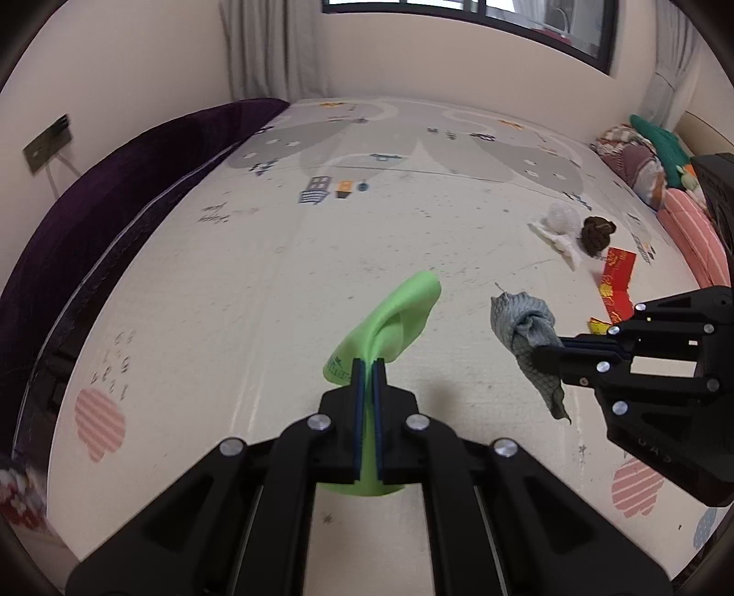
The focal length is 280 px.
### how far away is the surface at (258, 122) from the camera in this shot
A: 0.848 meters B: 0.318 meters C: 1.386 meters D: 0.519 meters
A

### The surface at (488, 336) vs the surface at (543, 137): is the first one farther from the camera?
A: Yes B: No
B

### Checking: how far is the surface at (487, 138) from my camera right now?
A: 0.787 meters B: 1.560 meters C: 3.095 meters D: 0.397 meters
A

### Is the surface at (297, 329) more in the foreground than the surface at (538, 328)?
A: No B: Yes
A

### Estimate depth: the surface at (192, 282).
A: 0.389 meters B: 0.184 meters
A

